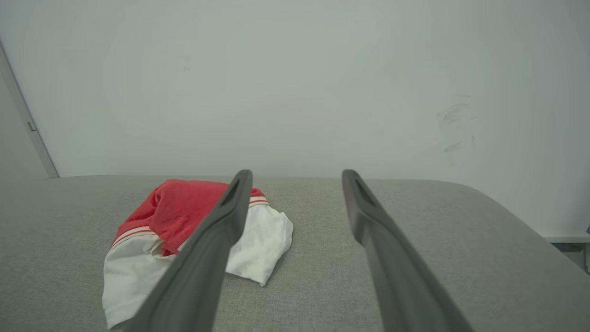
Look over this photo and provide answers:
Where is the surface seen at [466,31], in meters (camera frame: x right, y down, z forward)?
(0.421, -0.323, 0.528)

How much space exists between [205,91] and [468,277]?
0.707 metres

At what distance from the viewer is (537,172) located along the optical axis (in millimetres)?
632

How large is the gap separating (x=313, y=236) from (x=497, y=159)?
65.4cm

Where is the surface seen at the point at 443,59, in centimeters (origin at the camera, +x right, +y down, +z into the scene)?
(37.9, -26.4, 55.6)

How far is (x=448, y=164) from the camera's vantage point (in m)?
0.653

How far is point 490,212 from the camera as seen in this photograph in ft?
1.261

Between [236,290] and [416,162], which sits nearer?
[236,290]

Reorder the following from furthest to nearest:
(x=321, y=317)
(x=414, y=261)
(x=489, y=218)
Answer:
(x=489, y=218) > (x=321, y=317) > (x=414, y=261)

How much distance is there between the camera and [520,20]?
502 millimetres

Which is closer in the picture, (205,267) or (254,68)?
(205,267)

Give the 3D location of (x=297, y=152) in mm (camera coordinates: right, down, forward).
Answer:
(10, -33, 695)

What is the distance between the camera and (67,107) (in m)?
0.733

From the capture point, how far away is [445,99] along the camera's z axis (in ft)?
1.934

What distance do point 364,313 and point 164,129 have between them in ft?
2.441

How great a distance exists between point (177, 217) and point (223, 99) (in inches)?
18.89

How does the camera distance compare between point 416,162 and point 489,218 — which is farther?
point 416,162

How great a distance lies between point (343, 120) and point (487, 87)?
0.381 meters

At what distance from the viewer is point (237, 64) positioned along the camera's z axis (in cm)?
61.9

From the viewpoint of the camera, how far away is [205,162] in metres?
0.746

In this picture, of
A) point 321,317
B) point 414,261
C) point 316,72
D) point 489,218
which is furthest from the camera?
point 316,72

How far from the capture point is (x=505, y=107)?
1.895 feet

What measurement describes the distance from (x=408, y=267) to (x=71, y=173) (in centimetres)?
119.0
